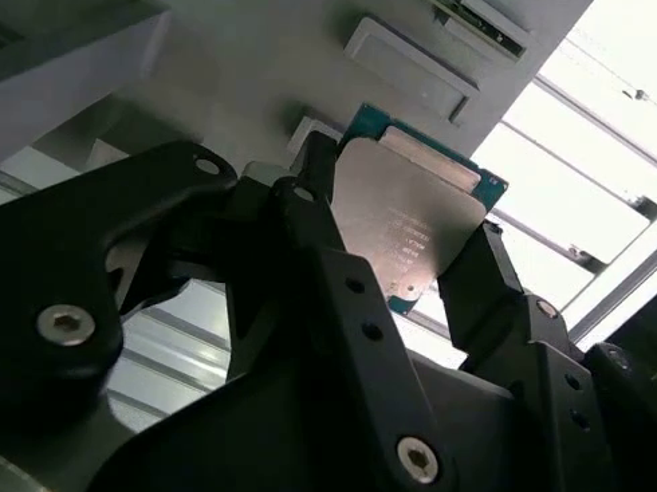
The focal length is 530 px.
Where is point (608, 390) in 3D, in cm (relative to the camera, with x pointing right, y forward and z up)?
(5.5, 10.2, -2.9)

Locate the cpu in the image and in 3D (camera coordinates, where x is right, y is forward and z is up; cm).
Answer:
[408,217], at (2.1, 13.9, 0.7)

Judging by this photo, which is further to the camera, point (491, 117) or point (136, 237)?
point (491, 117)

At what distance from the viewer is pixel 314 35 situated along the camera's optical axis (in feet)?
0.71

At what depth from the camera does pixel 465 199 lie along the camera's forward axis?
136 mm

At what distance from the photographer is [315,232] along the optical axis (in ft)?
0.32

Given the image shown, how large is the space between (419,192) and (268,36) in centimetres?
12.0

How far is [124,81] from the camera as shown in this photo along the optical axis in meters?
0.21

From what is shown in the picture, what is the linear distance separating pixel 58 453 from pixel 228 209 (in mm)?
57

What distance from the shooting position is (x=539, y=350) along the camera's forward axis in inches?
3.79

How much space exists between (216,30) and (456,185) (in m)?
0.14

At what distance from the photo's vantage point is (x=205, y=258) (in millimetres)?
104

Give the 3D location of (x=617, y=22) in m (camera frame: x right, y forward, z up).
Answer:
(0.120, 0.209, 0.093)

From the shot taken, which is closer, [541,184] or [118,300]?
[118,300]

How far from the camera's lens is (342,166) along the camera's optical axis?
13.2 centimetres

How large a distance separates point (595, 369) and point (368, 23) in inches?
6.00

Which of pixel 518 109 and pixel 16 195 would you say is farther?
pixel 16 195

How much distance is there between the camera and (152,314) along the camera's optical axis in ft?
1.03
